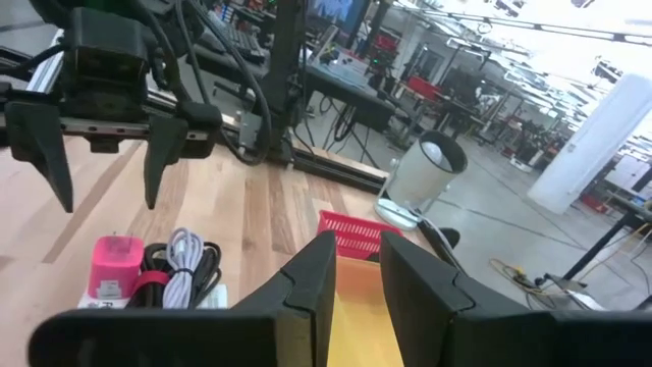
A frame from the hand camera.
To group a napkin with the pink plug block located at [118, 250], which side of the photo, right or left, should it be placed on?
Left.
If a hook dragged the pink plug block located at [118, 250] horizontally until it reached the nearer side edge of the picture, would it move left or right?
Left.
